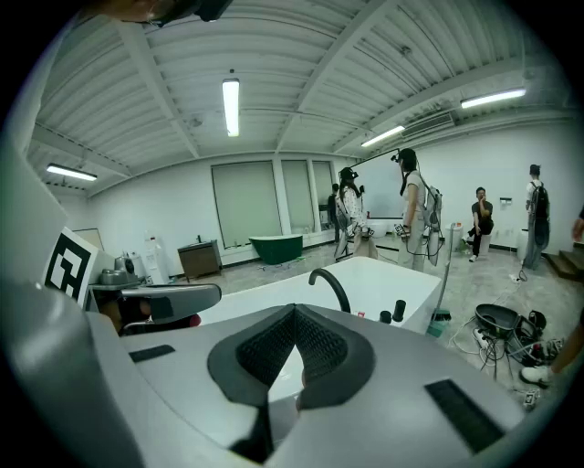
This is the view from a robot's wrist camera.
the spot at pixel [285, 253] distance from lens (feet):
13.7
pixel of the green tub:
[276, 246]
the spot at pixel [232, 140] to the spot at pixel [257, 122] straight line (feet):
3.5
